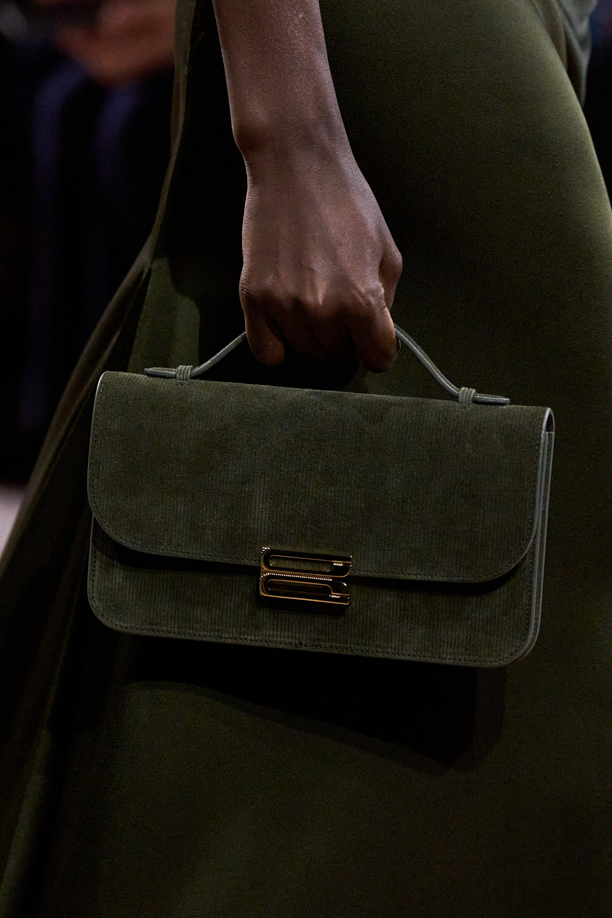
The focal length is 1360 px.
Find the true width of the olive green suede handbag @ (319, 514). Answer in centimeters.
24.3 centimeters.

What is the maximum extent of the gold hardware @ (305, 576) (centimeters)?
4.5 centimeters.

In the actual world, the gold hardware @ (305, 576) is how far from the bag top handle @ (400, 334) (centimeters)?
14.1 centimeters.

